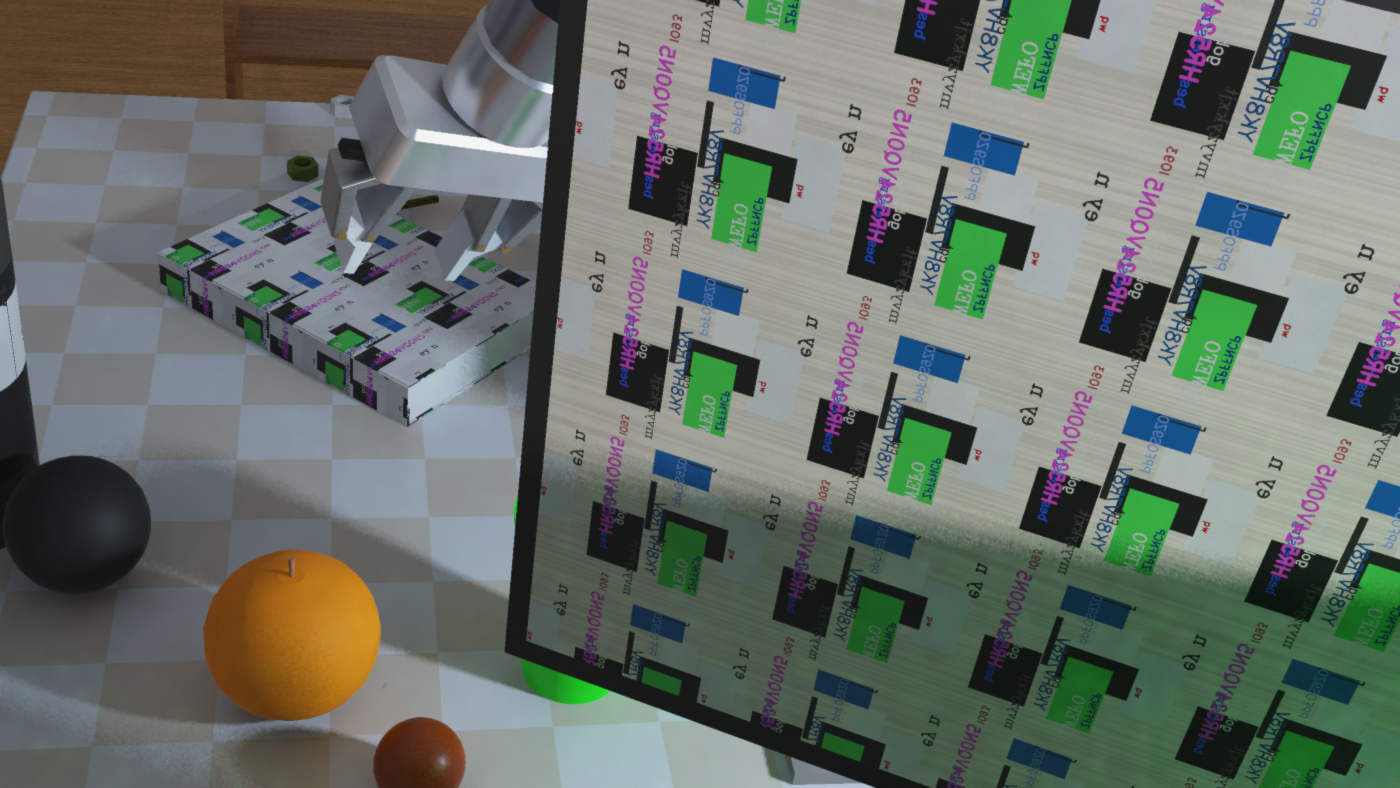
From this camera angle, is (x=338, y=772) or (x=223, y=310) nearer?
(x=338, y=772)

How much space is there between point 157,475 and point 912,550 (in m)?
0.485

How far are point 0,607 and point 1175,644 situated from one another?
548 millimetres

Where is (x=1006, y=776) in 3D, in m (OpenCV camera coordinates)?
(0.110, 0.138, 0.576)

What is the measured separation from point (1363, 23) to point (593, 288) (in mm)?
245

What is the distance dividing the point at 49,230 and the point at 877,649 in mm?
709

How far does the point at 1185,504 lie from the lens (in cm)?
49.3

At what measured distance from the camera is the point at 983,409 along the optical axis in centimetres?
50.1

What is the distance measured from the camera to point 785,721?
1.969 ft

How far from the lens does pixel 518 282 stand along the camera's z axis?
1013mm

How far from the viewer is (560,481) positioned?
57.7 cm

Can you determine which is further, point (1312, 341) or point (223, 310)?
point (223, 310)

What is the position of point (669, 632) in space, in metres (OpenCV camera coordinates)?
(-0.011, 0.089, 0.597)

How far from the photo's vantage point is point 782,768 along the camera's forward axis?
74.9 centimetres

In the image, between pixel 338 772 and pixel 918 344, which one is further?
pixel 338 772

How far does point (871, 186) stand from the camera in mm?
475

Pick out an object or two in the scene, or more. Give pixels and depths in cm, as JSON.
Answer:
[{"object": "ball", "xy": [419, 756], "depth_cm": 67.9}, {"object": "nut", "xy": [341, 106], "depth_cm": 122.1}]

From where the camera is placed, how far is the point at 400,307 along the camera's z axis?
3.187 feet
